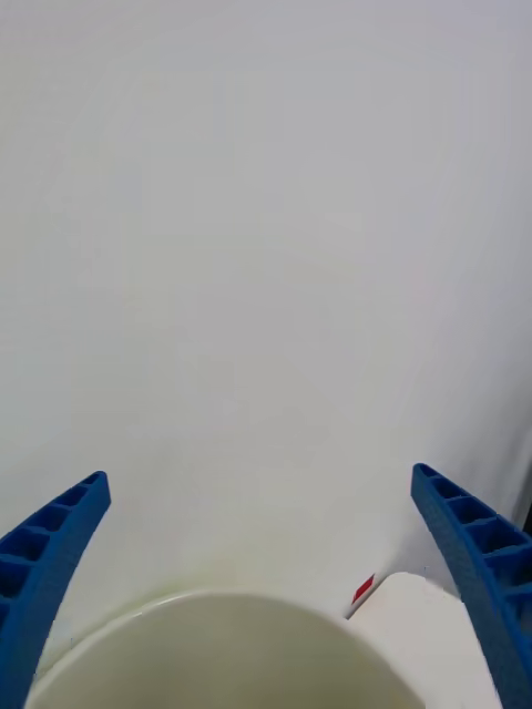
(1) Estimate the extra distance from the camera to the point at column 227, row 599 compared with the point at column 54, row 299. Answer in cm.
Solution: roughly 8.3 cm
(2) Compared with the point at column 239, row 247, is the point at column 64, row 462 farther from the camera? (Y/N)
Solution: N
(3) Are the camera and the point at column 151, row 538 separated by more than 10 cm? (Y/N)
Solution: Y
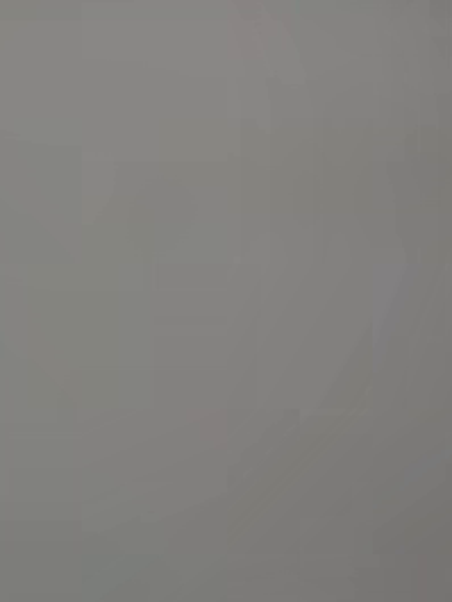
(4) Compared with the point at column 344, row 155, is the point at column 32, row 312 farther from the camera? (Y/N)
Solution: N
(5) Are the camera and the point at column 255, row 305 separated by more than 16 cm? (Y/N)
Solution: Y
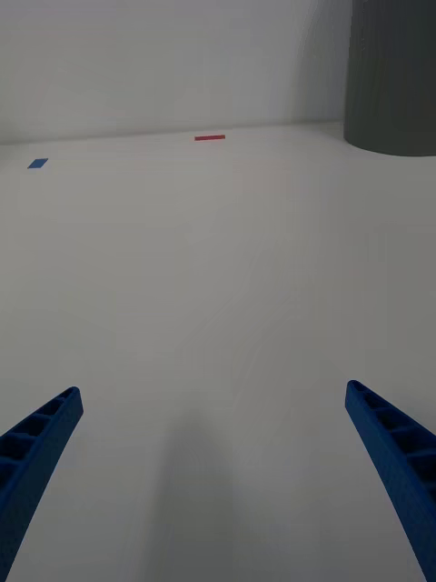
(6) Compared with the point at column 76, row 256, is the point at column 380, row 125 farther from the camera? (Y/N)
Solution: Y
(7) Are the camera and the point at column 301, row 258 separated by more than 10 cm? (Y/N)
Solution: Y
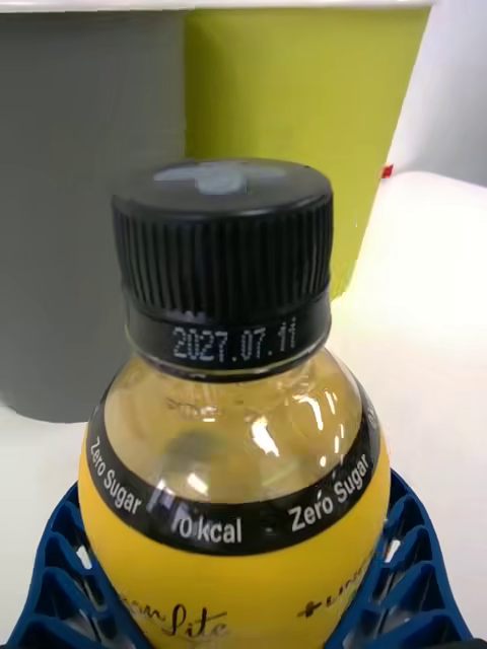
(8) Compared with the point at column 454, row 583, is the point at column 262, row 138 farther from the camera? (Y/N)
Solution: Y
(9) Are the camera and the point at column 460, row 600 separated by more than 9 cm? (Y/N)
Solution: Y
